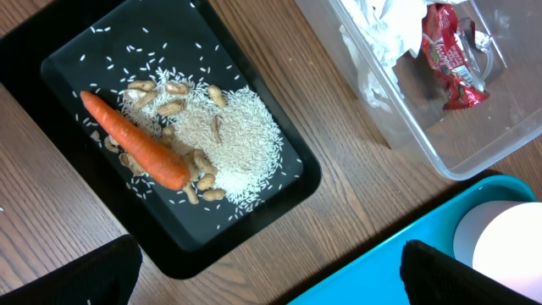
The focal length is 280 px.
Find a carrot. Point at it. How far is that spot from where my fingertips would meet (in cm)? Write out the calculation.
Where the fingertips would meet: pixel (269, 250), depth ~ 9.5 cm
Carrot: pixel (164, 166), depth ~ 26.2 cm
Ahead = object depth - fingertip depth = 26.2 - 9.5 = 16.7 cm
Right of the fingertips ~ -10.2 cm
Down from the fingertips ~ -2.1 cm
Distance = sqrt(ahead**2 + right**2 + down**2) = sqrt(16.7**2 + (-10.2)**2 + (-2.1)**2) = 19.7 cm
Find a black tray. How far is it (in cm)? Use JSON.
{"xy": [53, 34], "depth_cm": 25.7}
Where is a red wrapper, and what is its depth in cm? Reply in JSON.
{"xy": [461, 83], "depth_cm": 24.3}
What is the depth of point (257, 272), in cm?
32.0
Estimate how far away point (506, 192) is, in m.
0.32
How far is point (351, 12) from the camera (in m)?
0.26
